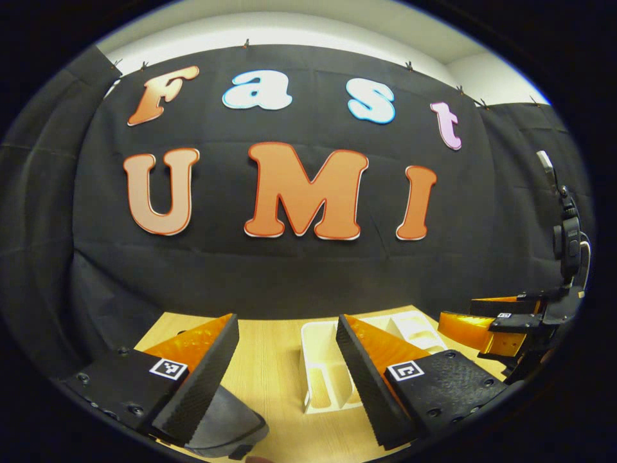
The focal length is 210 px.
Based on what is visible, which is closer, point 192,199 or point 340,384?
point 340,384

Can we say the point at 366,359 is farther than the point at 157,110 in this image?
No

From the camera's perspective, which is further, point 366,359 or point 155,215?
point 155,215

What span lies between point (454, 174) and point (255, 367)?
1.066 meters

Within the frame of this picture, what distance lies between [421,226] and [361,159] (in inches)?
14.26

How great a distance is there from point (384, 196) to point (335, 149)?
23.6 centimetres

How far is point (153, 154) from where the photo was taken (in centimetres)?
49.1

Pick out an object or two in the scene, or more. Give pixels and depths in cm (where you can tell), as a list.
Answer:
- black cloth wall (287, 271): 66.8 cm
- schoolbag (226, 427)
- bookshelf (319, 373): 46.2 cm

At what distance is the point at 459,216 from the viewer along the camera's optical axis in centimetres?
72.0

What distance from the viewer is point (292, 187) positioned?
0.585 m

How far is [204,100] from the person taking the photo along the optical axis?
18.76 inches

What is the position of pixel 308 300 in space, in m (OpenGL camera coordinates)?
(0.005, -0.291, -0.724)

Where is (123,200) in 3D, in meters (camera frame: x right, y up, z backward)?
(-0.666, 0.136, -0.511)

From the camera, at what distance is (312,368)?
480mm

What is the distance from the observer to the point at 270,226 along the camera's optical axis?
60.6 cm

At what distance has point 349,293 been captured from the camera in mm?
739

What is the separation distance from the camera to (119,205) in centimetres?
51.2

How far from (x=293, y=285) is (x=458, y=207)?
781mm
